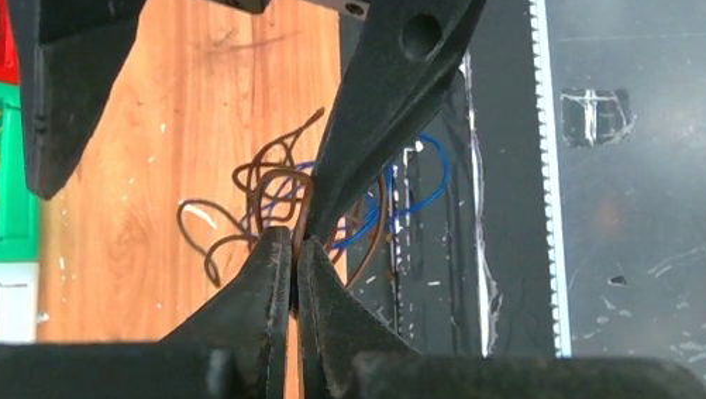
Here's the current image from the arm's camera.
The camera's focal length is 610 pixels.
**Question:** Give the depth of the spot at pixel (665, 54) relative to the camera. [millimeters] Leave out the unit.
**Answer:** 510

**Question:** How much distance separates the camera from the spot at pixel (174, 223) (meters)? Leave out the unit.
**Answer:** 0.448

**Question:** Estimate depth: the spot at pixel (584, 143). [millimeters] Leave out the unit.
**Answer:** 493

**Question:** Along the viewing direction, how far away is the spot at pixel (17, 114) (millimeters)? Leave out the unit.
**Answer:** 398

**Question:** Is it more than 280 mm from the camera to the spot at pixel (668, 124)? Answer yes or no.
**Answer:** Yes.

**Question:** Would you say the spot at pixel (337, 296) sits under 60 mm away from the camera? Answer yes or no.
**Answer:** No.

